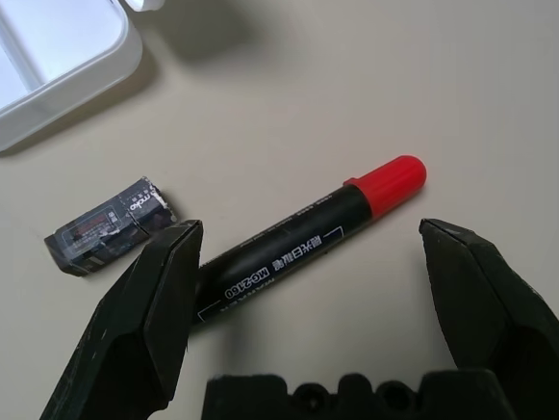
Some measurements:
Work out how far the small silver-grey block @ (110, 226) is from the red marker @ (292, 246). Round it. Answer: 7 cm
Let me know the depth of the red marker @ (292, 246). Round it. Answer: 14 cm
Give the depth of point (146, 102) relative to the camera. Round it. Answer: 17 cm
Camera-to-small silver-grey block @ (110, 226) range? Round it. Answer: 14 cm
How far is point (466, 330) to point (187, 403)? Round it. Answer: 10 cm
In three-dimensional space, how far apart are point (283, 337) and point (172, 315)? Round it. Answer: 6 cm
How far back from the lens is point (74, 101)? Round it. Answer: 16 cm
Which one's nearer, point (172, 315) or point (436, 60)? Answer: point (172, 315)
